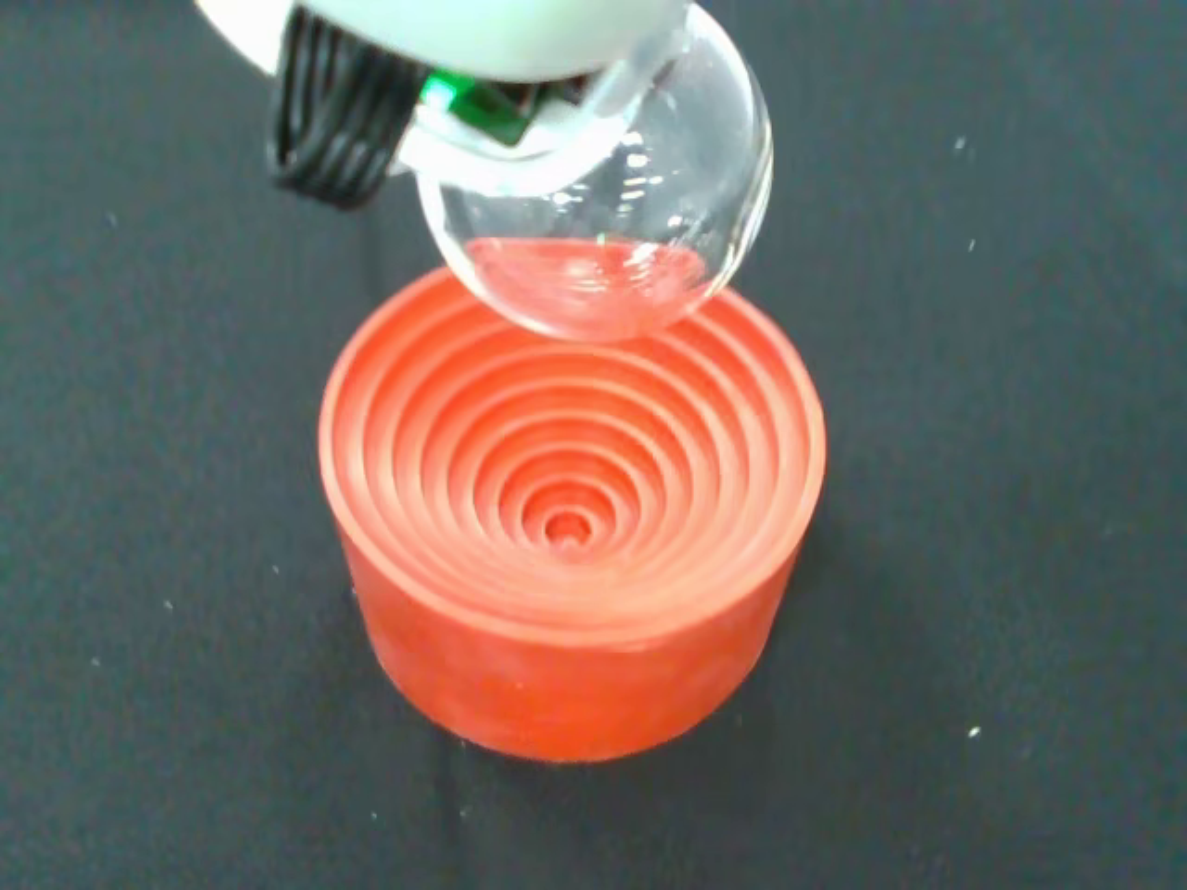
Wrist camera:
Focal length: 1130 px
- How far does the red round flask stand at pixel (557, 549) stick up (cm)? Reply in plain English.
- It stands 5.2 centimetres high.
